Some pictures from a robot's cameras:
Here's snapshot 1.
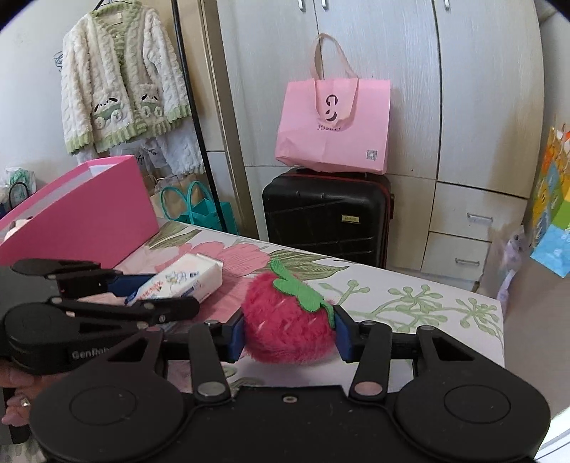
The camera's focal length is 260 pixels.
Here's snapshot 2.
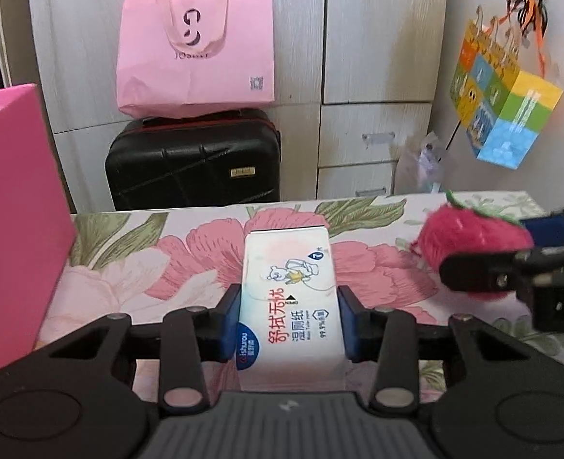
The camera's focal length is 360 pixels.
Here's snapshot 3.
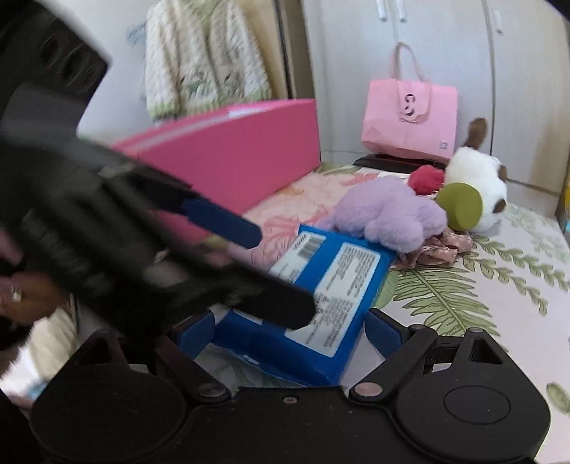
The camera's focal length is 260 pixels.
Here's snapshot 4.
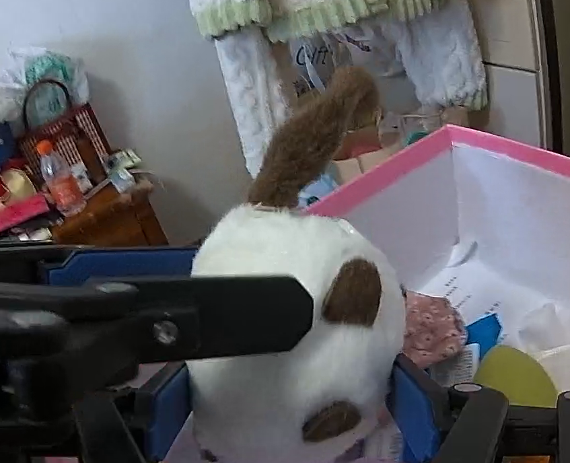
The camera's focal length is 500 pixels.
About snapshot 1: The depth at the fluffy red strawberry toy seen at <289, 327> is 12 centimeters.
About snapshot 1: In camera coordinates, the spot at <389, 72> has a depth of 58 centimeters.
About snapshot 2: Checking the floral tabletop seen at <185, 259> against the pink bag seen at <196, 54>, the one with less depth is the floral tabletop.
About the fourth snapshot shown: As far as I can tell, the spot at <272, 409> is 12 centimeters from the camera.
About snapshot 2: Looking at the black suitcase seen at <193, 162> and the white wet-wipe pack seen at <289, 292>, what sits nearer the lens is the white wet-wipe pack.
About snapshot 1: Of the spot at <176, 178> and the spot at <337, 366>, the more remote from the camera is the spot at <176, 178>.
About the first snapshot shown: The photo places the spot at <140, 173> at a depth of 28 centimeters.
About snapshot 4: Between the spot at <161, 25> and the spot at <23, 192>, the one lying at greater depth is the spot at <161, 25>.
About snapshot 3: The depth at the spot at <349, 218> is 21 centimeters.
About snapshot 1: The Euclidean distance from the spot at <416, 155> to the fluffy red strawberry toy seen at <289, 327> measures 77 centimeters.
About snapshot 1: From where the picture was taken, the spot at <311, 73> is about 67 centimeters away.
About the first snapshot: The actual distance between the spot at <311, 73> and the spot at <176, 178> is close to 77 centimeters.
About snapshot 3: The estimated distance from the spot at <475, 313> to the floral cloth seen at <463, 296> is 2 centimeters.
